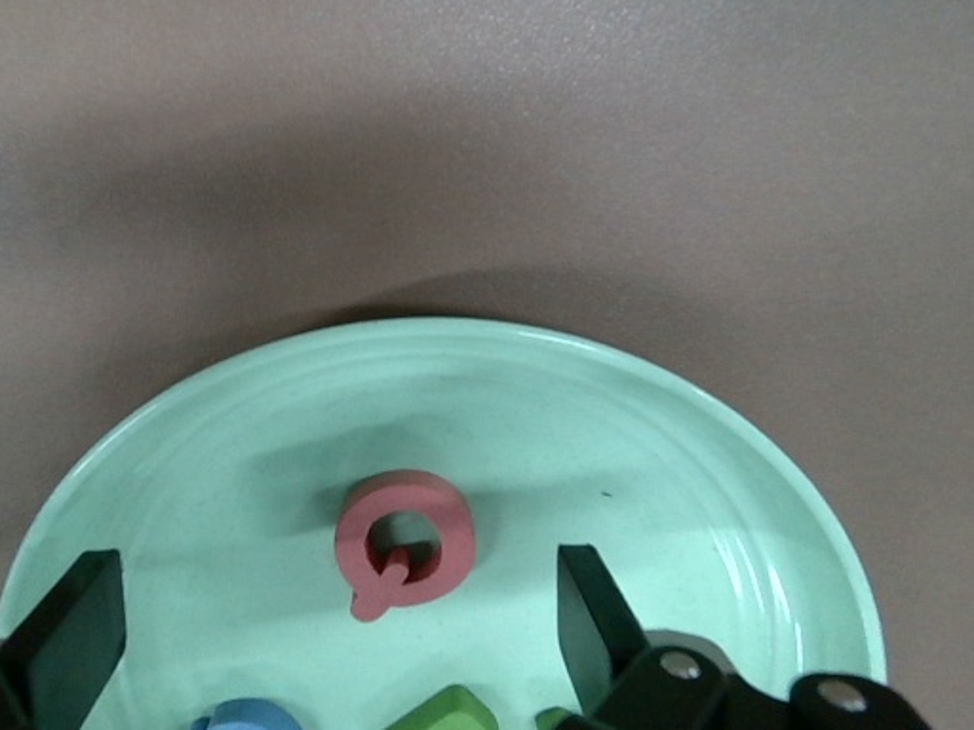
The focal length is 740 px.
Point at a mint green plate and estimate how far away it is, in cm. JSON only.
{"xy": [567, 440], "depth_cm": 16.7}
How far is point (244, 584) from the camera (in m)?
0.181
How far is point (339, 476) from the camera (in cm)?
17.2
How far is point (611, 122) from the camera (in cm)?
15.2
